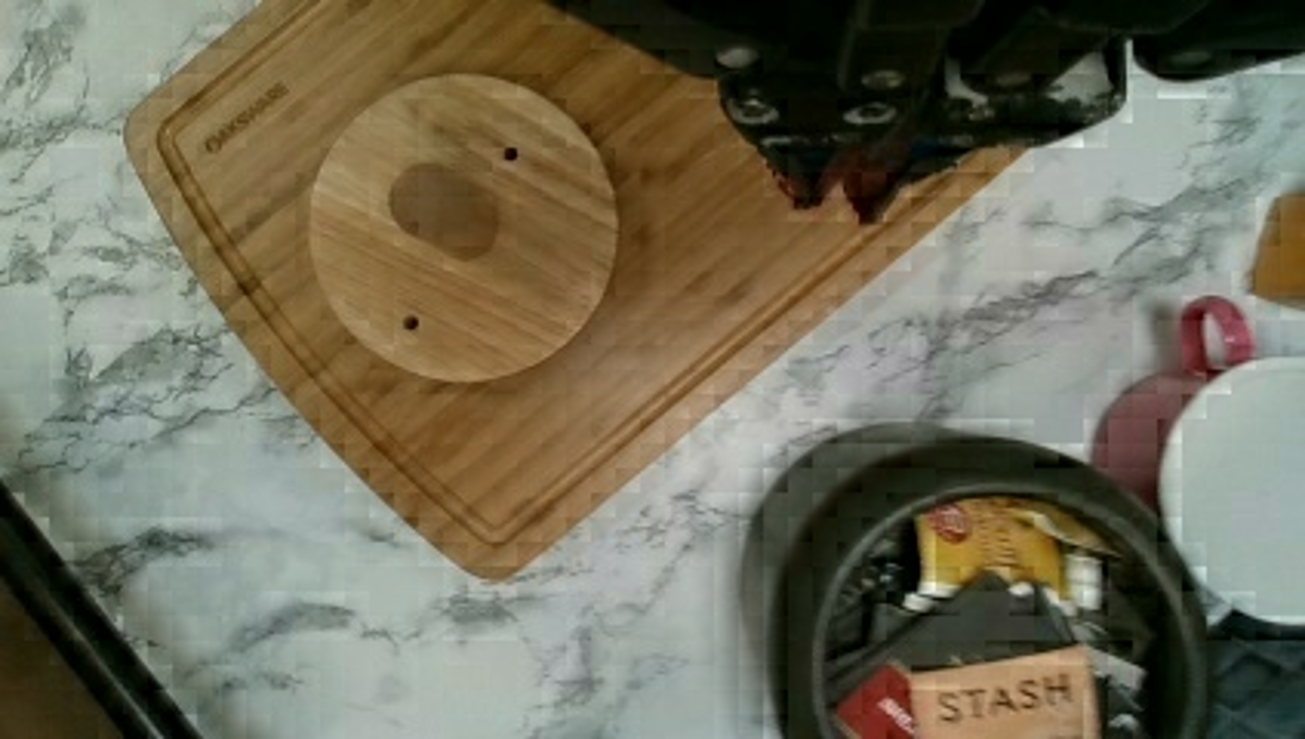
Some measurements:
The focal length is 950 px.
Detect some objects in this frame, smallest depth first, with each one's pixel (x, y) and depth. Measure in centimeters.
- dark round bowl: [884, 497], 34.0 cm
- yellow tea packet: [961, 540], 35.3 cm
- white round lid: [1232, 469], 39.6 cm
- round wooden lid: [463, 226], 43.9 cm
- red mug: [1131, 435], 44.3 cm
- wooden cutting board: [715, 275], 46.4 cm

